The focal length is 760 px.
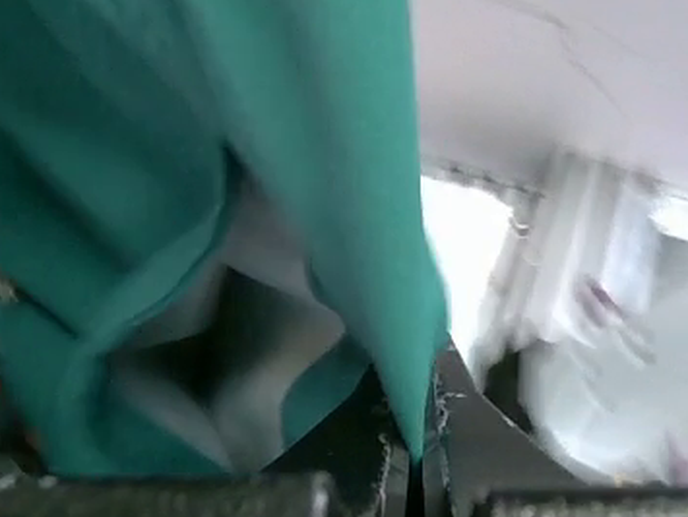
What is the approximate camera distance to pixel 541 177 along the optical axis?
2.165 feet

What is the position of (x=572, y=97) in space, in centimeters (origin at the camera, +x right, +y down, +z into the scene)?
(18.3, -13.0, 59.2)

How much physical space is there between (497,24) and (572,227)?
171 millimetres

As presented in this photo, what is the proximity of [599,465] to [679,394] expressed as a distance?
0.165 feet

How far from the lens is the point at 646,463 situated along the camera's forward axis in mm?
276

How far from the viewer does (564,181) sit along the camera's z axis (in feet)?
2.055

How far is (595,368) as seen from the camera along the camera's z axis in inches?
11.95

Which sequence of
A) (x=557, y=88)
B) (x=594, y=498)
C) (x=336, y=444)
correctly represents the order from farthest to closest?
(x=557, y=88) > (x=336, y=444) > (x=594, y=498)

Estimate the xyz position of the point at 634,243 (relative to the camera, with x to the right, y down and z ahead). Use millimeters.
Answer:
(232, -13, 583)

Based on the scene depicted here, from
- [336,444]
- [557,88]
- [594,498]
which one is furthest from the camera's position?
[557,88]

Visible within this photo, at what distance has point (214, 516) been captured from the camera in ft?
0.112

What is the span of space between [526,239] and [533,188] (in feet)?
0.220

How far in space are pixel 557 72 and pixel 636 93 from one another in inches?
2.53

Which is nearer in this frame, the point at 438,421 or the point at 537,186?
the point at 438,421

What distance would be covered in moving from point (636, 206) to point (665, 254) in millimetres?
50

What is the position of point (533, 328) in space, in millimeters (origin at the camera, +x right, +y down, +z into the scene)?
(138, 51, 542)

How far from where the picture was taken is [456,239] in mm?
602

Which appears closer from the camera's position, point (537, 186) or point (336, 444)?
point (336, 444)

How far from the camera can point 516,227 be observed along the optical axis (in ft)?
2.010

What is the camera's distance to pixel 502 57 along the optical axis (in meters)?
0.590

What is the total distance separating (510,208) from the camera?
0.626 meters

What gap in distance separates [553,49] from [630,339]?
34.2 cm
